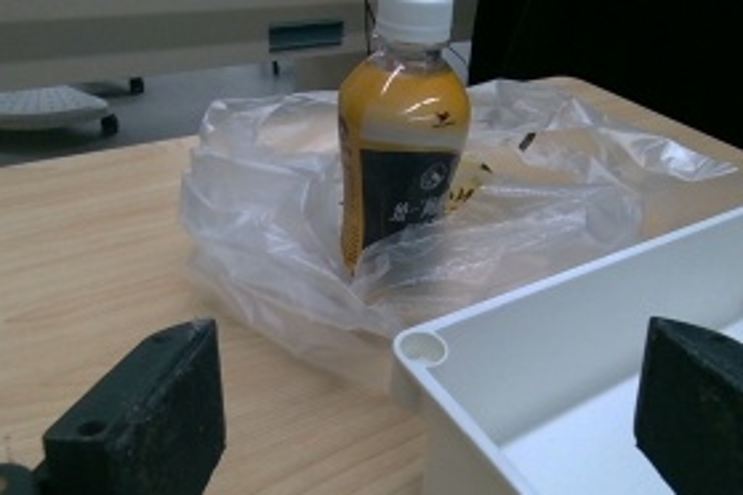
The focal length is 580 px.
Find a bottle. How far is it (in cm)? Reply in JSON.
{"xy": [403, 147], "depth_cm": 23.9}
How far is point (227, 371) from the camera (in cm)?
29.2
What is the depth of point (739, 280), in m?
0.33
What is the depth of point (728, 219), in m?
0.29
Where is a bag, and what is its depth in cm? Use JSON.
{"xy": [259, 227], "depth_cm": 24.1}
